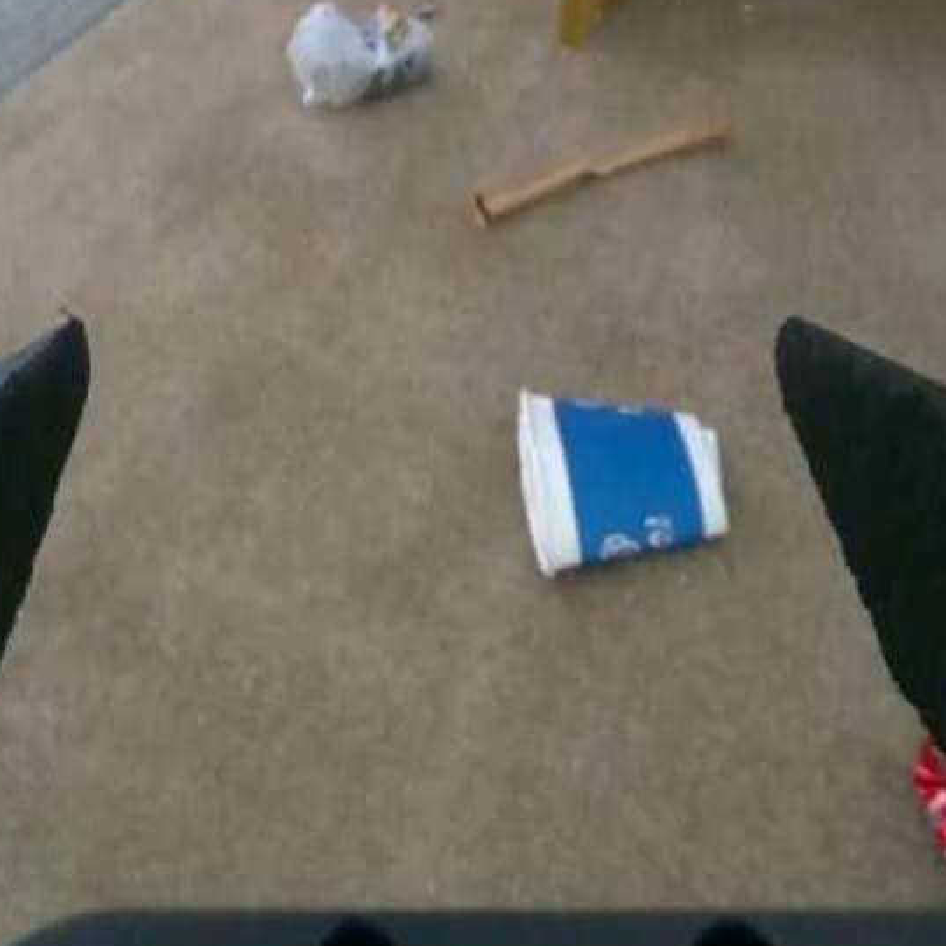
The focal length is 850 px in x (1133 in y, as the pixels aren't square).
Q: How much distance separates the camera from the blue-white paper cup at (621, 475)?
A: Somewhere near 50.7 centimetres.
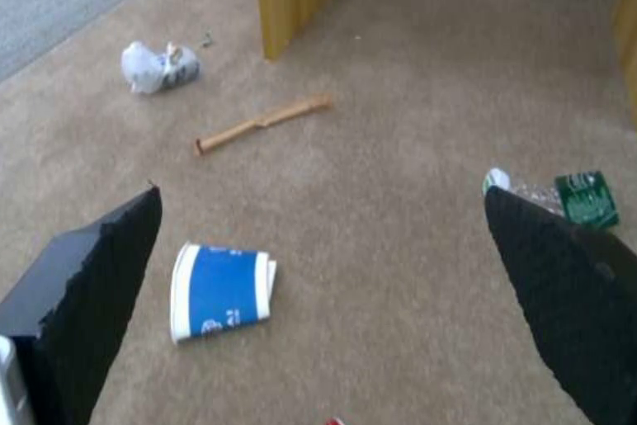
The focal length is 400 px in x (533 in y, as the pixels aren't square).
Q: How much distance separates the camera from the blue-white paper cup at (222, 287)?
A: Somewhere near 47.3 centimetres.
